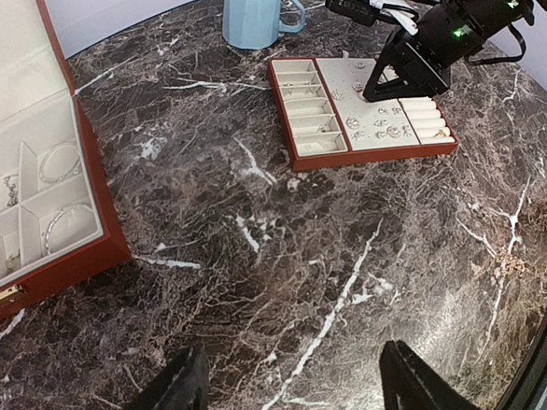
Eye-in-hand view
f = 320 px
Compared with the fingertips, the cream-lined tray seen at (328, 119) sits off to the side by 4.0 cm to the right.
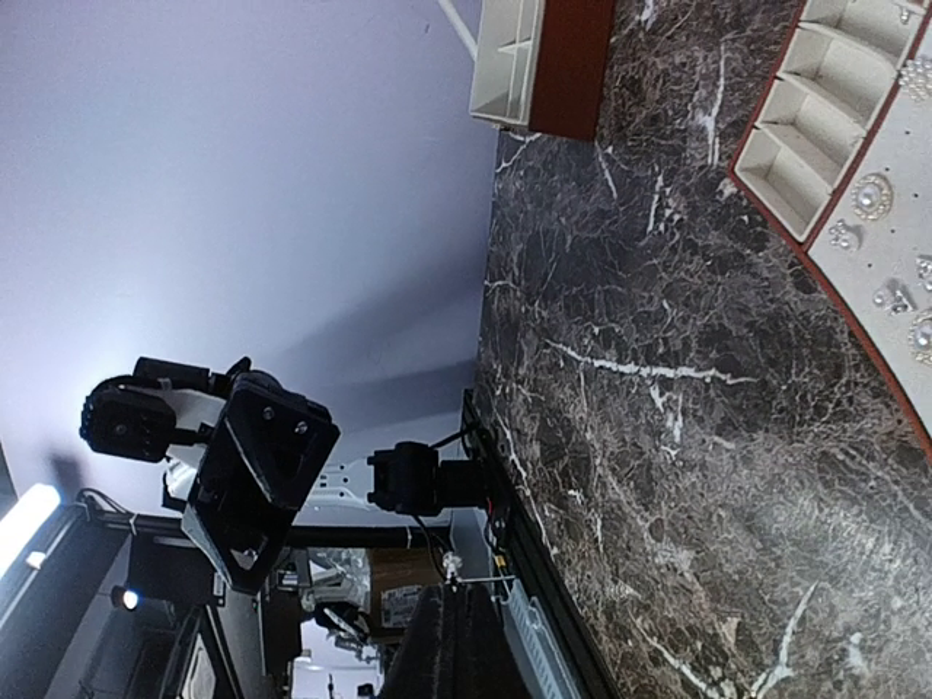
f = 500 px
Compared with the fingertips, the tiny silvery stud seen at (871, 195) sits off to the side by 13.3 cm to the right.
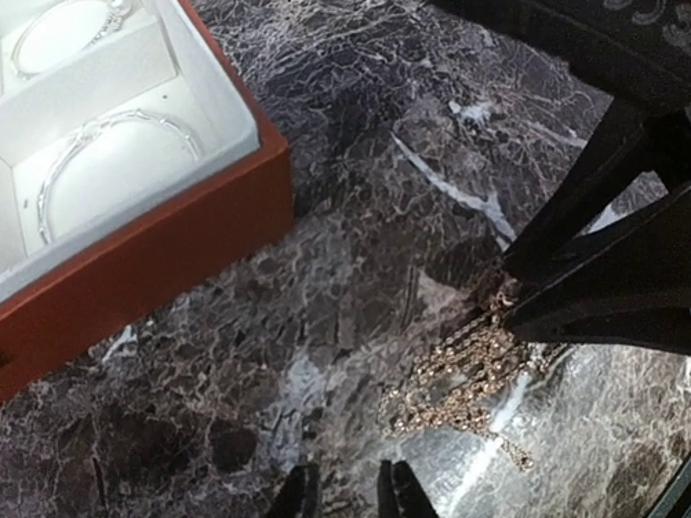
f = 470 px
Compared with the fingertips, the cream-lined brown-edged tray seen at (163, 196) sits off to the side by 4.3 cm to the left.
